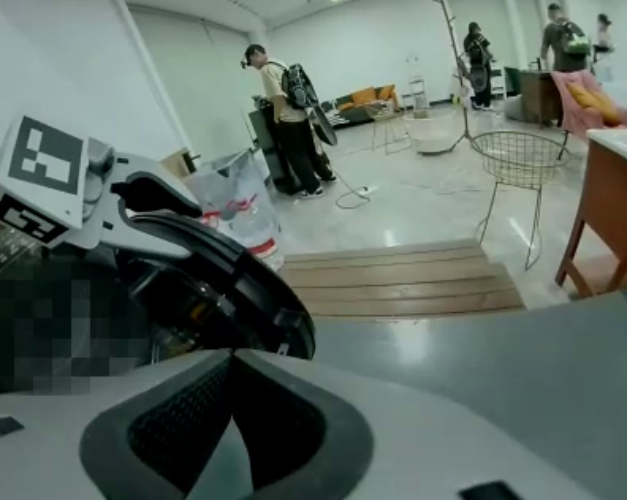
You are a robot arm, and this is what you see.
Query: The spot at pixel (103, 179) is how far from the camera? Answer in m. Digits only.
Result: 0.15
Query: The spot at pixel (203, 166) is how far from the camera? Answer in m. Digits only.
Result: 1.73
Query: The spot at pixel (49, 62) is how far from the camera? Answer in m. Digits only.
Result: 0.55
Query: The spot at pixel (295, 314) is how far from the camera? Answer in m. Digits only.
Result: 0.36
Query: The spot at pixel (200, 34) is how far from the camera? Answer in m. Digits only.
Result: 2.17
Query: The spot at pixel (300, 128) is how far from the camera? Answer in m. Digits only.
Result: 2.33
